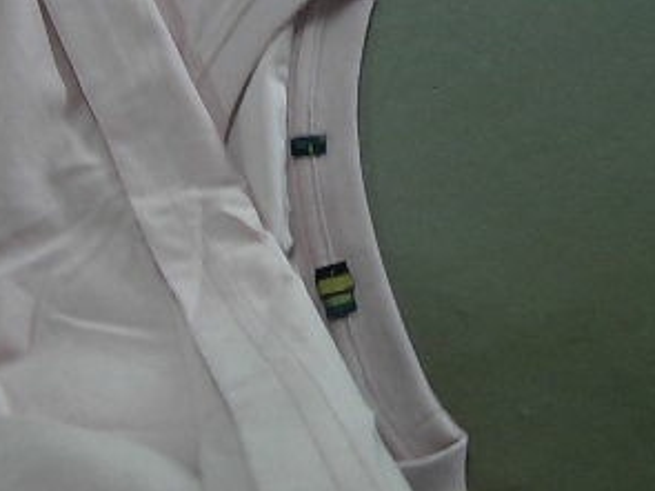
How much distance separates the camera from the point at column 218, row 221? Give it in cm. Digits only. 34.2
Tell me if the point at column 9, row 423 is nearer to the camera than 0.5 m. Yep.
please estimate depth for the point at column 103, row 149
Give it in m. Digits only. 0.362
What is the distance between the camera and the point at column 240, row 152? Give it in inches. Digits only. 13.6
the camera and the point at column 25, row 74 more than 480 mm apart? Nope.
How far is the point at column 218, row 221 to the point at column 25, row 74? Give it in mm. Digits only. 92
